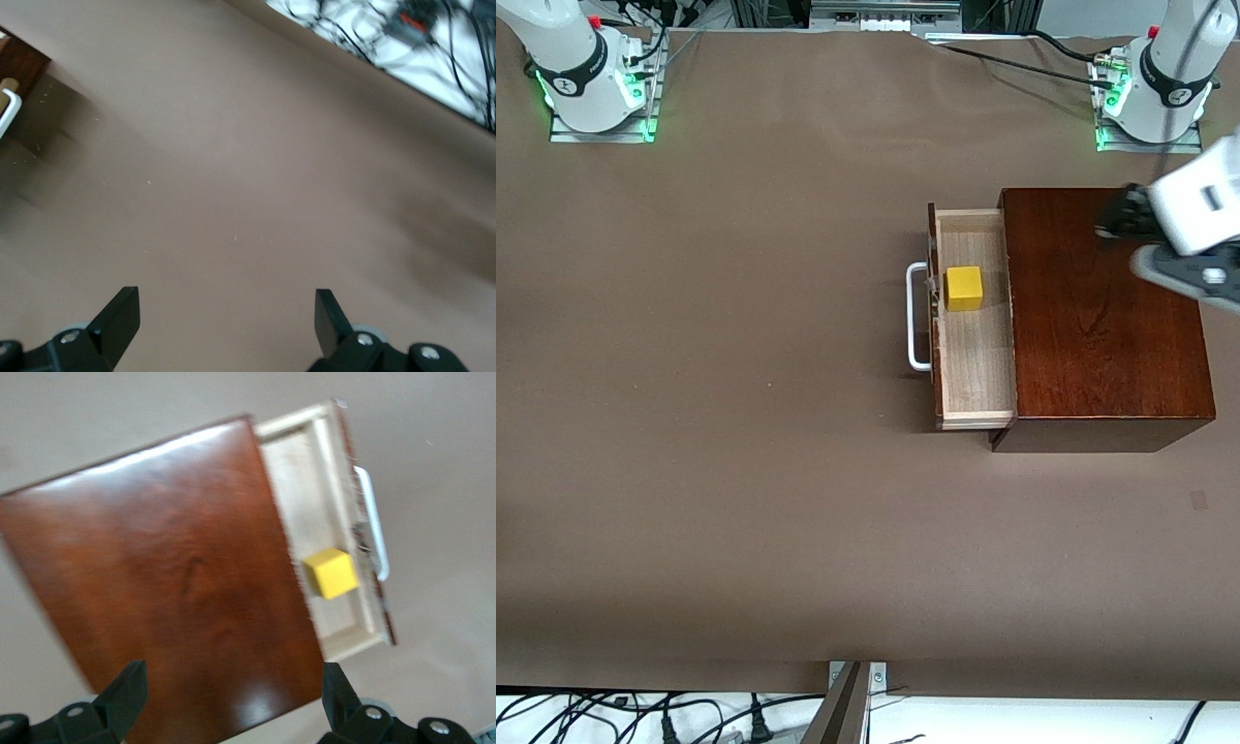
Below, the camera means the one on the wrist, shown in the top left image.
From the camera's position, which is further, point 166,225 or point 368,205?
point 166,225

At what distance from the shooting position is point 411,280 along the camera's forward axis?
574mm

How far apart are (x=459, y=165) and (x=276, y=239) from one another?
0.385 metres

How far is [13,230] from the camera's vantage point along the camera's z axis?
2.172 ft

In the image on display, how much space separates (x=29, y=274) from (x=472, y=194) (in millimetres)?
935

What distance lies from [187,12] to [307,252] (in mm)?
575

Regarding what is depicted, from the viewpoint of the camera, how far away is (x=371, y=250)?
58.5 centimetres

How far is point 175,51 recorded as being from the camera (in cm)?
65.0

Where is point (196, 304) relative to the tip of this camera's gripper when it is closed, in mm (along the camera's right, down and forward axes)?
(-99, 180, 449)

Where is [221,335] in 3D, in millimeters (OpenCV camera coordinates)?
(-58, 299, 604)

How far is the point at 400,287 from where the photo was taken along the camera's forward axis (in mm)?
575

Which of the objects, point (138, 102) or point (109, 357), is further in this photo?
point (138, 102)

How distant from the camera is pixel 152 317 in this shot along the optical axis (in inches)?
24.41

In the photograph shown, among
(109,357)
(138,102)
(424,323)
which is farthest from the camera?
(138,102)

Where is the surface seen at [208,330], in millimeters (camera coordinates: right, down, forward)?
(-85, 291, 607)

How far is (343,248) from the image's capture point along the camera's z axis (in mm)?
590

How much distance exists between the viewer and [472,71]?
1.831ft

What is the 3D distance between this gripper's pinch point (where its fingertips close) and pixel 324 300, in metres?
0.054

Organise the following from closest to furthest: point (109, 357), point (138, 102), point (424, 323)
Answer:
point (109, 357), point (424, 323), point (138, 102)

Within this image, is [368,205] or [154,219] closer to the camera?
[368,205]

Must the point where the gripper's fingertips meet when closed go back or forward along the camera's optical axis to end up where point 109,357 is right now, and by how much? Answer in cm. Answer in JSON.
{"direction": "back", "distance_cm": 4.5}

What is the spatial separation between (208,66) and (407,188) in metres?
0.479

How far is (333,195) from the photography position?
598 mm

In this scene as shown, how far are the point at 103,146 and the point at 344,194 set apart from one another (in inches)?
20.57

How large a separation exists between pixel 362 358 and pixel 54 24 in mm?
875

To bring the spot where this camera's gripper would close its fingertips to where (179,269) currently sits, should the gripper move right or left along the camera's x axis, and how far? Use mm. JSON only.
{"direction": "left", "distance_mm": 135}

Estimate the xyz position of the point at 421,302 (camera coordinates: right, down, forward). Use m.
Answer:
(0.328, 0.221, 0.570)
